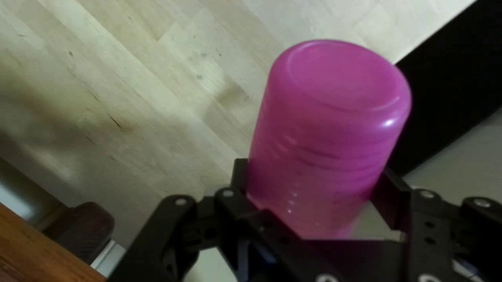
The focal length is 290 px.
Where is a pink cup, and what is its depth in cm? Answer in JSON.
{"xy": [337, 101], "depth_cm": 11.5}
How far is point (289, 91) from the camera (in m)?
0.119
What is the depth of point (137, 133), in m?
0.271
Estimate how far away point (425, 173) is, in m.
0.695
